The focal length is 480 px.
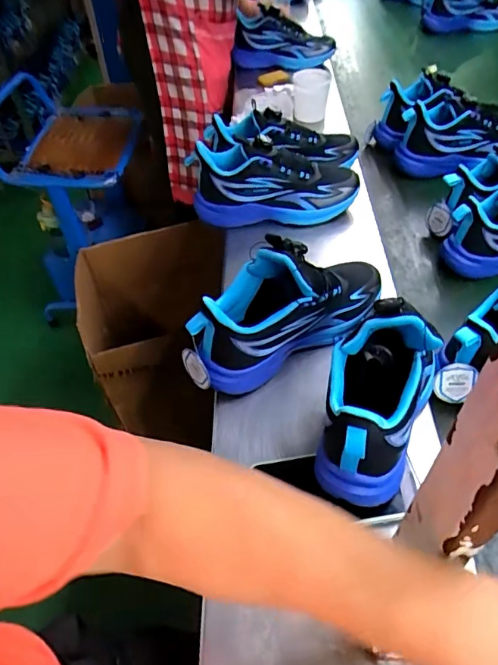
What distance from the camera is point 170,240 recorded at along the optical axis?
3.828 ft

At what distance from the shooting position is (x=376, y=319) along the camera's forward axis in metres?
0.421

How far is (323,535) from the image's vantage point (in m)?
0.234

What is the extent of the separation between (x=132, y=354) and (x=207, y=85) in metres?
0.717

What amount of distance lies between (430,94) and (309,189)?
37.2 cm

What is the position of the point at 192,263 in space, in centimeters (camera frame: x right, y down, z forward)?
(-14.4, -17.5, 123.2)

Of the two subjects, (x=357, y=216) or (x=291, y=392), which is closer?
(x=291, y=392)

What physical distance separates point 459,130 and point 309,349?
1.731 feet

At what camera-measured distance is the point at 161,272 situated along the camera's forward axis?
1242mm

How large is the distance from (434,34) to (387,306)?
5.297ft

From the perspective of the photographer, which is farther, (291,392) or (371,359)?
(291,392)

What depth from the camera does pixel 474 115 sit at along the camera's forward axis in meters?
0.833

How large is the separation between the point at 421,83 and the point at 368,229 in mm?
333

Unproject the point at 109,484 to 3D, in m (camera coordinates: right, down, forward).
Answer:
(-0.066, 0.072, 0.228)

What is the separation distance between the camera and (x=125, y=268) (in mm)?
1208

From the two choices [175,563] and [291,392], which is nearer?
[175,563]

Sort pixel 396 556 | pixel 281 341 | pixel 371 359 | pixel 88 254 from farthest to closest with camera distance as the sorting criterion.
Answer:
pixel 88 254, pixel 281 341, pixel 371 359, pixel 396 556

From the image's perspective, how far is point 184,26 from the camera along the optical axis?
1.073 metres

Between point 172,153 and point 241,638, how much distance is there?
1.106 metres

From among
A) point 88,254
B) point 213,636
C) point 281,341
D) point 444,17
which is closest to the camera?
point 213,636

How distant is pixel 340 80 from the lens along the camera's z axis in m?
1.276

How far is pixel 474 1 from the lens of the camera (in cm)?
144.2

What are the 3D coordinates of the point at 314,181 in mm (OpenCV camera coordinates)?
(102, -236, 756)
